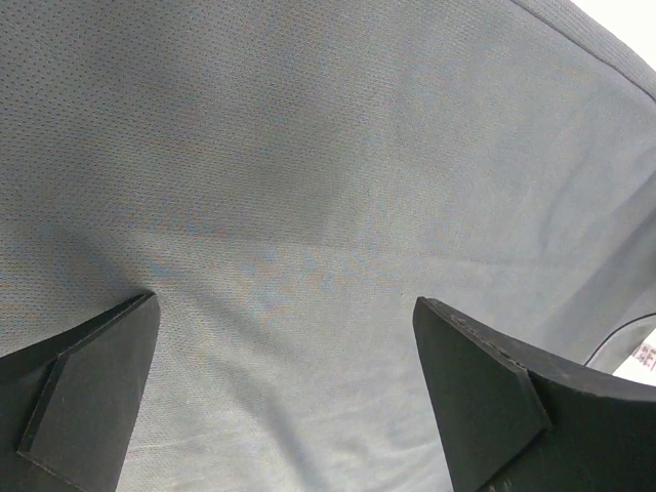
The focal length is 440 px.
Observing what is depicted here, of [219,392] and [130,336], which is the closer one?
[130,336]

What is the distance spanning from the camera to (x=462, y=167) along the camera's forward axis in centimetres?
19.5

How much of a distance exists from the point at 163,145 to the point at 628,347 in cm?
52.3

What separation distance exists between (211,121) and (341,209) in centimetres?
6.3

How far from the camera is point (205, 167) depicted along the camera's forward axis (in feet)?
0.432

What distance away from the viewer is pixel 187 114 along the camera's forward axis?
0.396 ft

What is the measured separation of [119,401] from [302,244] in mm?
83

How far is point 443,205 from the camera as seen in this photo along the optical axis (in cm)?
20.1

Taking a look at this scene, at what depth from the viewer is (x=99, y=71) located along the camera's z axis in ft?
0.342

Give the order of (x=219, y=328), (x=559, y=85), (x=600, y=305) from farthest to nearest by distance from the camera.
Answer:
(x=600, y=305) > (x=559, y=85) > (x=219, y=328)

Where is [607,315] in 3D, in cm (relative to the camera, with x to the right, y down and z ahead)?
(23.9, 6.0, 39.9)

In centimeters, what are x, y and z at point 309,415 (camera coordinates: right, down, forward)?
(-1.0, 8.9, 23.0)

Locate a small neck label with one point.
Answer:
(649,357)

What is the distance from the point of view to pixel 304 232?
16.6cm

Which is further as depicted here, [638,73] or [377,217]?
[638,73]

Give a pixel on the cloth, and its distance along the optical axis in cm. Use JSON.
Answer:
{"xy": [288, 154], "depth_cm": 14.5}

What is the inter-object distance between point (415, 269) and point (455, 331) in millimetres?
100

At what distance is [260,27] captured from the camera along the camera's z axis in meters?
0.120

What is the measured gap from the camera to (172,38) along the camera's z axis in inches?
4.31
